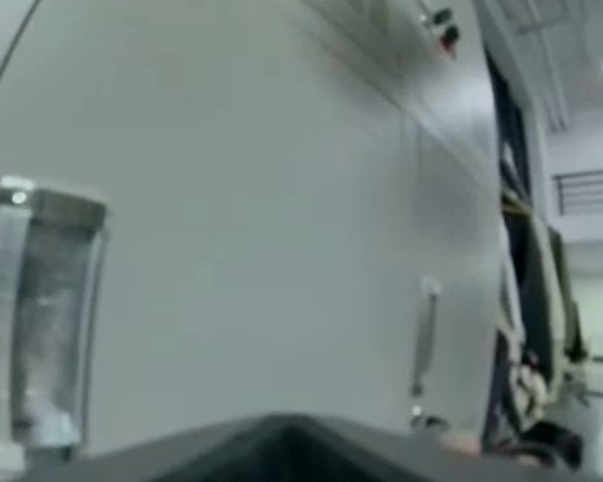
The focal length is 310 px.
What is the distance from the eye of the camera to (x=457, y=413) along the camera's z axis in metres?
0.343

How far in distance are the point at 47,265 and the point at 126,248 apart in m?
0.031

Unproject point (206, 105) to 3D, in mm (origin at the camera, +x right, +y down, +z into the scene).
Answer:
(-46, -67, 145)

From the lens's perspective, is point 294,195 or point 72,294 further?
point 294,195

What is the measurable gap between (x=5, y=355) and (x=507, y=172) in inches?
158.47

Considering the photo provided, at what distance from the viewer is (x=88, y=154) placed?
109 millimetres

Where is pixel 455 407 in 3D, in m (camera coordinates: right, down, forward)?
(0.189, 0.200, 0.336)

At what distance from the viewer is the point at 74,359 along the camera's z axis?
0.325ft

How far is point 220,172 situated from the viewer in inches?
5.85

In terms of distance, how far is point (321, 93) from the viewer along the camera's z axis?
0.660 feet

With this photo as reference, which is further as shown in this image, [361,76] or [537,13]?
[537,13]

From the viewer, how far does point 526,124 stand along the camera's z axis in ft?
14.958

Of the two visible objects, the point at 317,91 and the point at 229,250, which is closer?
the point at 229,250

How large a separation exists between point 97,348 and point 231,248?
0.075 meters

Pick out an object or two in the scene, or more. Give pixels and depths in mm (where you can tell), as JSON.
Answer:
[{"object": "door", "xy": [241, 103], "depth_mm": 159}, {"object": "clear label holder", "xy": [40, 313]}]

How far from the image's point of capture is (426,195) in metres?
0.291

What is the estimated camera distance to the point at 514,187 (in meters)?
3.273

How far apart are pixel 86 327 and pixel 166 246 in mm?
47
